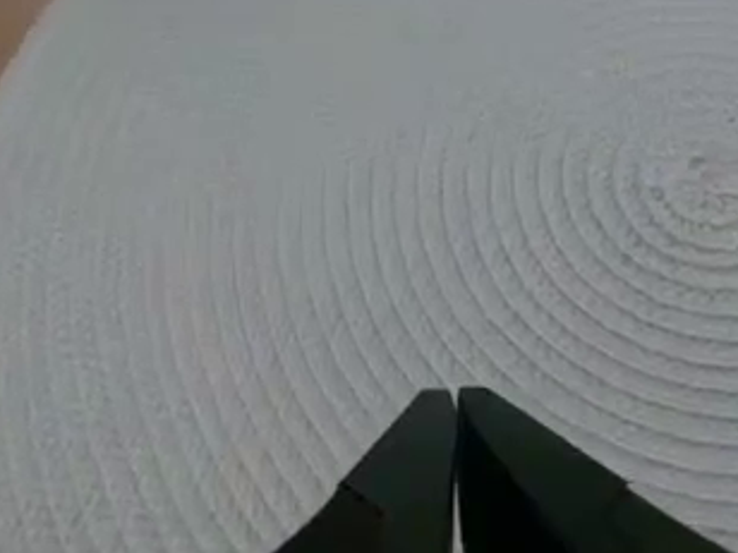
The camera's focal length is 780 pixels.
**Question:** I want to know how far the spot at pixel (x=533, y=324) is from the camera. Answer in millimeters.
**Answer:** 170 millimeters

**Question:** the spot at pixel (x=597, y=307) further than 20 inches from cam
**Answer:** no

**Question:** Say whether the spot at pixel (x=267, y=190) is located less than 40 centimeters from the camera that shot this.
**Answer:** yes

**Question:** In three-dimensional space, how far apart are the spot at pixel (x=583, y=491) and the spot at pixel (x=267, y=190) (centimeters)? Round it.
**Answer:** 13 centimeters

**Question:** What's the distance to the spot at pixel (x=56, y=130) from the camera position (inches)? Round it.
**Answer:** 8 inches

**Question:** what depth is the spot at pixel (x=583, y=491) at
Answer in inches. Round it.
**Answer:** 3 inches

